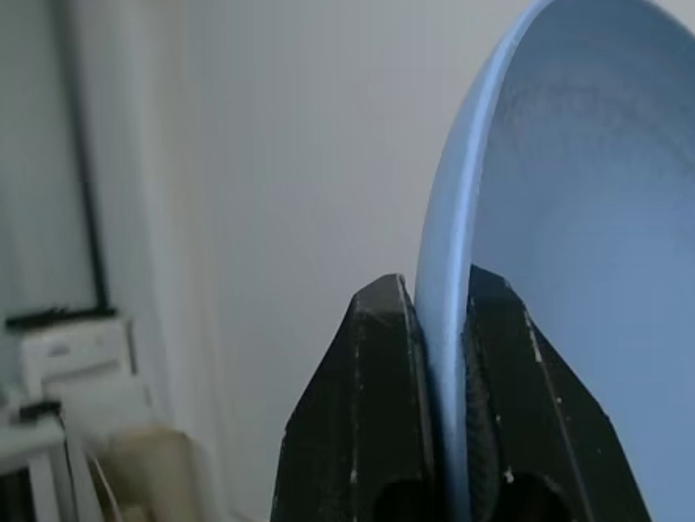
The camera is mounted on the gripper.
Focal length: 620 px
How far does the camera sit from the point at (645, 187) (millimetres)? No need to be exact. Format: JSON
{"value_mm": 166}
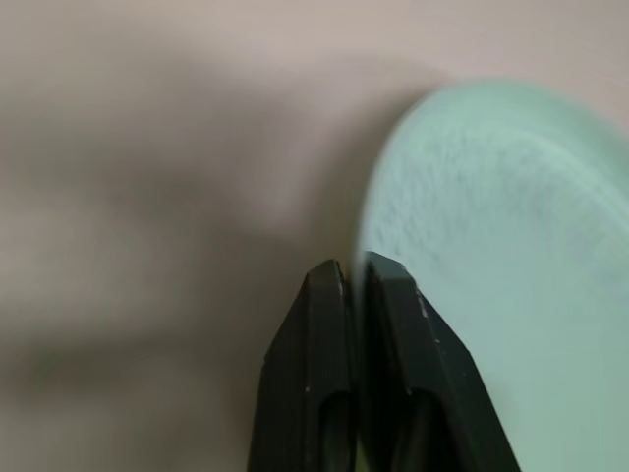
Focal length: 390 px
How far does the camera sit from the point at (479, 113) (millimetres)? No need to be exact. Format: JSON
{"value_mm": 151}
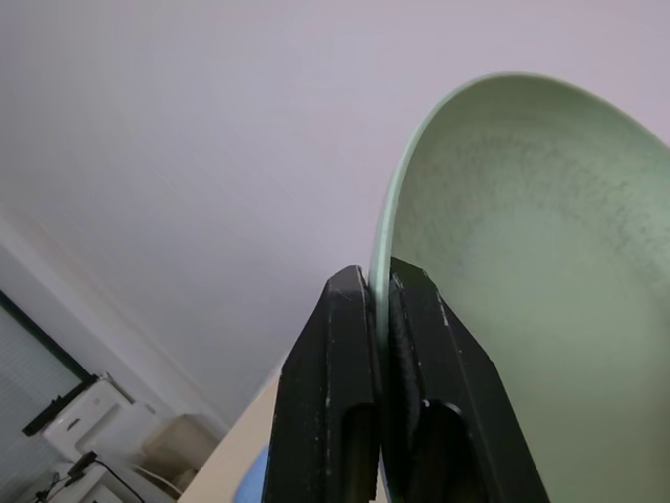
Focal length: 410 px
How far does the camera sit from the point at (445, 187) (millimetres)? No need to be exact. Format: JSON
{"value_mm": 131}
